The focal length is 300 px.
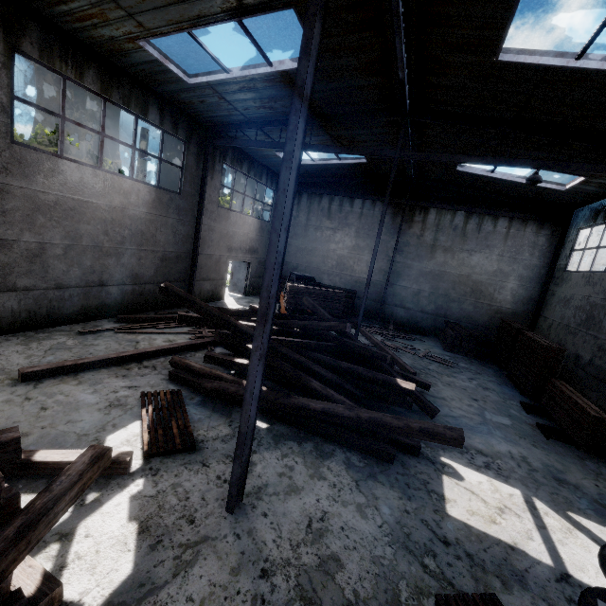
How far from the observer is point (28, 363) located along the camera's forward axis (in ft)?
22.6

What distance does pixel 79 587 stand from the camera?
119 inches

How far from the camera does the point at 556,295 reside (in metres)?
14.7

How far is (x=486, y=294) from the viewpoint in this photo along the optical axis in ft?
55.6

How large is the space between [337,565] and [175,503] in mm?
2250

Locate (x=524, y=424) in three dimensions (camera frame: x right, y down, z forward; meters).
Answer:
(6.20, 3.41, 8.50)

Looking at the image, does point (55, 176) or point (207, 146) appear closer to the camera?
point (55, 176)

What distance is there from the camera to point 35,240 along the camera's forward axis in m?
8.12

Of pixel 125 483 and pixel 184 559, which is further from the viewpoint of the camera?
pixel 125 483

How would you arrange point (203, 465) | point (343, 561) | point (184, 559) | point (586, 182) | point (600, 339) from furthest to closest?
1. point (586, 182)
2. point (600, 339)
3. point (203, 465)
4. point (343, 561)
5. point (184, 559)

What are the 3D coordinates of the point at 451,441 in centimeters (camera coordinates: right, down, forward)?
(259, 243, 530)

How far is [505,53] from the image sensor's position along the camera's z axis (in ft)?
21.9

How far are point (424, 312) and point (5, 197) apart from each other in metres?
18.4

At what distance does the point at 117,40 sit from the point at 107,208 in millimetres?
4476

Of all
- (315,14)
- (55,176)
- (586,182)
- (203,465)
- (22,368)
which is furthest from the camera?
(586,182)

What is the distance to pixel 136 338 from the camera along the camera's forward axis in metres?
9.40

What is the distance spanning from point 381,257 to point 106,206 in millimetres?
14333

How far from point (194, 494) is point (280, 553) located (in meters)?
1.44

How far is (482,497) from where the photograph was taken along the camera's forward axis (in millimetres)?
5336

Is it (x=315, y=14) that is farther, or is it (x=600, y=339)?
(x=600, y=339)

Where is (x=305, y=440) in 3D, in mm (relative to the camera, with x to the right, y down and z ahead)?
(47, 2719, 5980)

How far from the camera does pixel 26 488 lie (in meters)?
3.94

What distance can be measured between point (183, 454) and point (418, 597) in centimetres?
375
